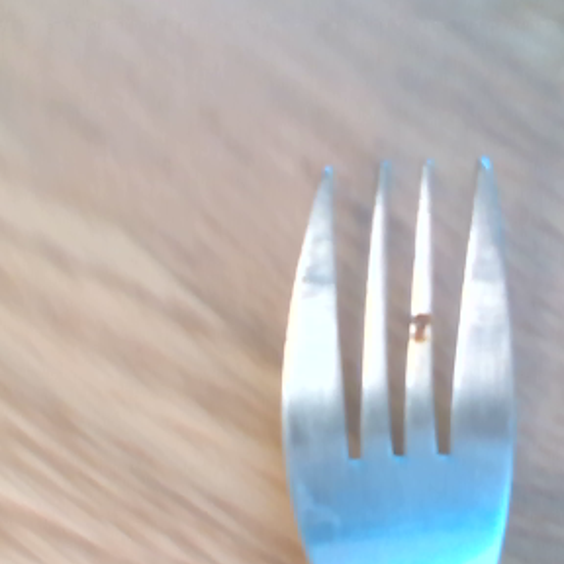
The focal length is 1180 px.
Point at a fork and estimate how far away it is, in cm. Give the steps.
Location: (400, 531)
Endpoints: (296, 520), (506, 520)
Apparent size = 506 - 296 = 210 px
Physical size ~ 2.7 cm
Depth = focal length * physical size / apparent size = 1180 * 2.7 / 210 = 15.2 cm
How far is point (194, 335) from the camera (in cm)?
16.4
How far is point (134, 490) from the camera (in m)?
0.163
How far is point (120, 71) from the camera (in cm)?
16.7
